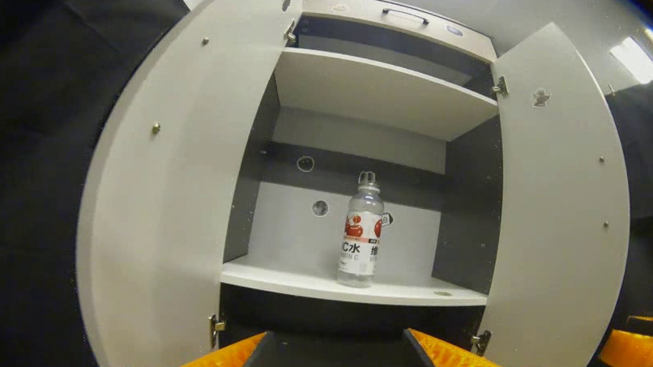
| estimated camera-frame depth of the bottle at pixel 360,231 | 0.379 meters |
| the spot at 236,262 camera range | 0.425 meters |
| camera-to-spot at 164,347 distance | 0.145 meters |
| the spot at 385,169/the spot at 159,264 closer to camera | The spot at 159,264 |
